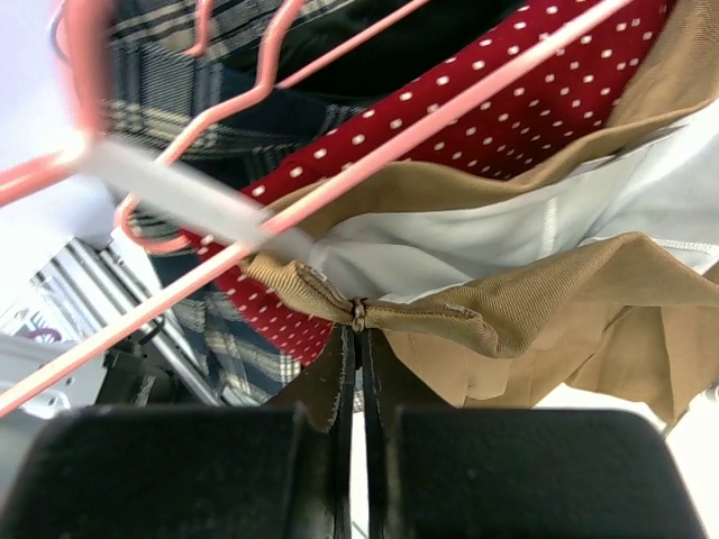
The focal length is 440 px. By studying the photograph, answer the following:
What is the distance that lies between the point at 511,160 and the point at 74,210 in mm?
674

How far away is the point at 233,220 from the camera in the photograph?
5.00 inches

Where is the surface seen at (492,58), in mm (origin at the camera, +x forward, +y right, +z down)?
(184, 54, -91)

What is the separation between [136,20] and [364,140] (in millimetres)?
102

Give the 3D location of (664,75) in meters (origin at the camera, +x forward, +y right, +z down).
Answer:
(0.193, 0.134, -0.088)

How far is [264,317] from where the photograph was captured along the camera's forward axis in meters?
0.21

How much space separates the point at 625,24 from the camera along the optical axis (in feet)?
0.62

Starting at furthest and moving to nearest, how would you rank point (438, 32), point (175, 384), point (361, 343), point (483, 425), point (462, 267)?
point (175, 384)
point (438, 32)
point (462, 267)
point (361, 343)
point (483, 425)

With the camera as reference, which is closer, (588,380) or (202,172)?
(202,172)

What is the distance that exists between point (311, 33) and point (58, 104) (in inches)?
19.65

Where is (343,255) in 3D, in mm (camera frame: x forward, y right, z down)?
(155, -7, -7)

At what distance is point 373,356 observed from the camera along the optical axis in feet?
0.35

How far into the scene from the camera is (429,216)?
0.537 feet

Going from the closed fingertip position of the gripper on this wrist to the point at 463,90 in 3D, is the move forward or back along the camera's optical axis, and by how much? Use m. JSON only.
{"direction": "forward", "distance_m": 0.035}

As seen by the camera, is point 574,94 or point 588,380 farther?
point 588,380

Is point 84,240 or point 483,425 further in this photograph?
point 84,240

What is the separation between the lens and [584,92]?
0.652ft

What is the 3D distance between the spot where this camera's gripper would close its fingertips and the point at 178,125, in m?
0.12

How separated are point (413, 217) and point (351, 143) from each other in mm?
42

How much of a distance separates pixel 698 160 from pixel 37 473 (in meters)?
0.22

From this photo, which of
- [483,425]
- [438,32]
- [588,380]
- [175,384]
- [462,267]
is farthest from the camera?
[175,384]

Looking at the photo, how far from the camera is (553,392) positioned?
0.43 metres

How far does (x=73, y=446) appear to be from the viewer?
0.106 feet

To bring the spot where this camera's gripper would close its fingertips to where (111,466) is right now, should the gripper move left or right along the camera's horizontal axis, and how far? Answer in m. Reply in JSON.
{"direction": "left", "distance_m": 0.017}

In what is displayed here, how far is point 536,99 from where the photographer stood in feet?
0.62

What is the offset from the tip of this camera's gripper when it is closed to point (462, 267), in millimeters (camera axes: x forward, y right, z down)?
(37, 43, -22)

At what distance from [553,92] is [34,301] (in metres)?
0.73
